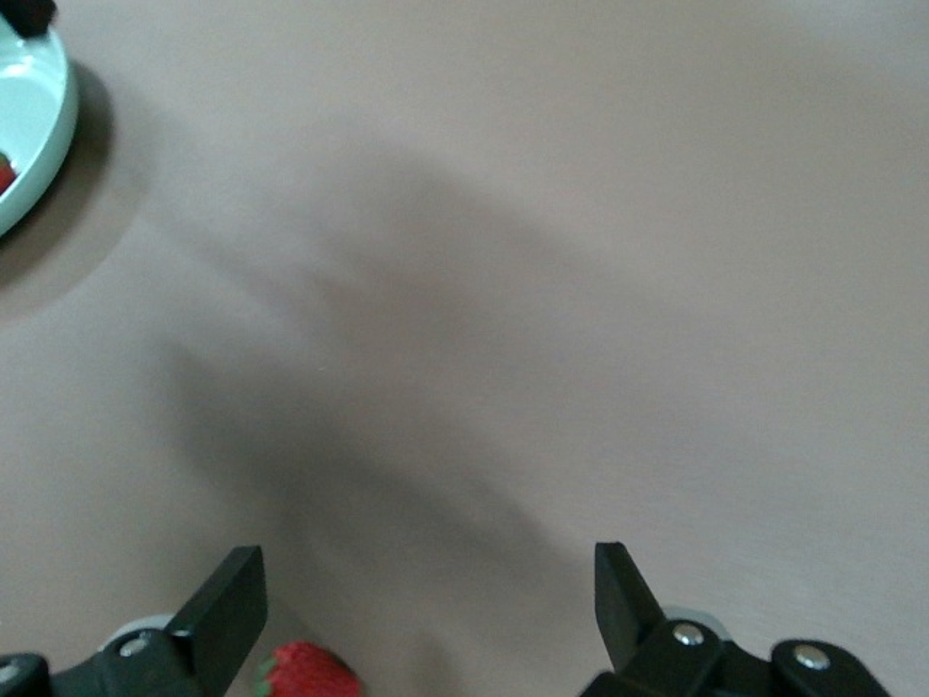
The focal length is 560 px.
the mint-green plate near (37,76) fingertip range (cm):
40
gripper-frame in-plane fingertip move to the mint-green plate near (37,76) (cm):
26 to the left / 21 up
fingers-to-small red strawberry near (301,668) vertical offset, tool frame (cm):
6 down
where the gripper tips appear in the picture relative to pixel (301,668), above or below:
above
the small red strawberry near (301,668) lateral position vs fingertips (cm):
5 to the left
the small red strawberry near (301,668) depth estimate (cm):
21
